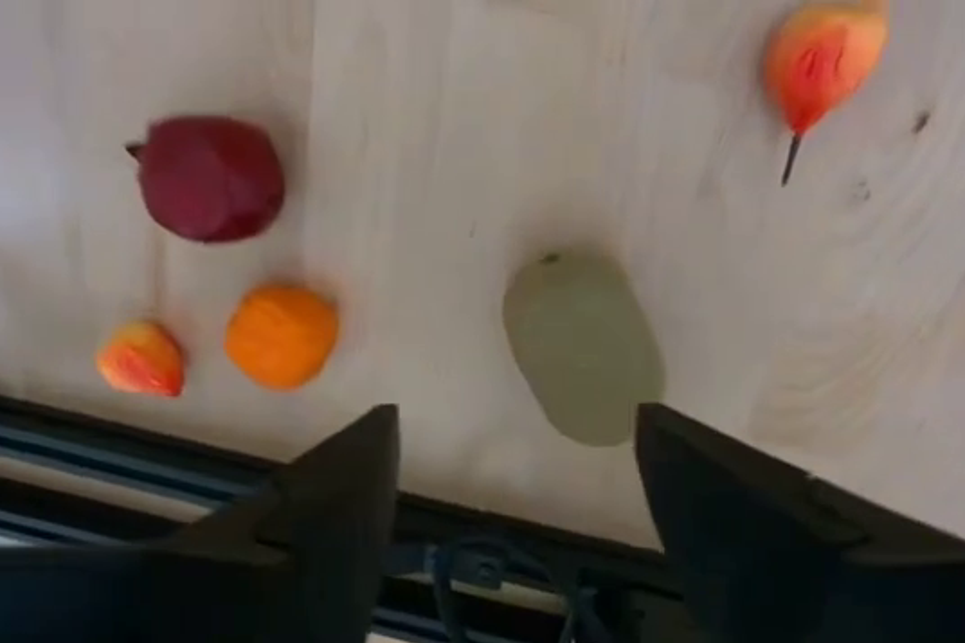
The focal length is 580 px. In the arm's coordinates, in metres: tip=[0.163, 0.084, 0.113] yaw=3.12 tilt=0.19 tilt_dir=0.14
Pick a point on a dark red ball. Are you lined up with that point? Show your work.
Dark red ball: at (209, 179)
Spot straight below the gripper: (545, 266)
Gap right in the image ≈ -0.111 m
Gap up in the image ≈ 0.031 m
Image right, in the arm's axes = (cos(yaw), sin(yaw)) = (cos(3.12), sin(3.12)) = (-1.000, 0.022)
Image up, in the arm's axes = (-sin(yaw), cos(yaw)) = (-0.022, -1.000)
Move = gap right × image right + gap up × image up = -0.111 × (-1.000, 0.022) + 0.031 × (-0.022, -1.000) = (0.110, -0.033) m
Target = tip + move = (0.163, 0.084) + (0.110, -0.033) = (0.273, 0.051) m
Distance to move = √(0.110² + (-0.033)²) = 0.115 m
Lined up (within 0.02 m)? 0.115 ≥ 0.02, so no
